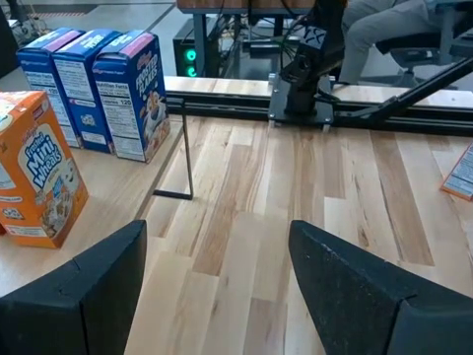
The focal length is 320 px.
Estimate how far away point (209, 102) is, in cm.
73.5
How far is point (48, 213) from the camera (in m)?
0.269
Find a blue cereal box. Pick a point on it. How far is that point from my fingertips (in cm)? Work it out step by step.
Where the fingertips would meet: at (222, 236), depth ≈ 11.0 cm
Blue cereal box: at (126, 67), depth ≈ 29.2 cm
Ahead = object depth - fingertip depth = 29.2 - 11.0 = 18.2 cm
Right of the fingertips ≈ -7.1 cm
Down from the fingertips ≈ -12.2 cm
Straight-line distance = √(ahead² + right² + down²) = √(18.2² + (-7.1)² + (-12.2)²) = 23.0 cm
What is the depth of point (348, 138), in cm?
61.5
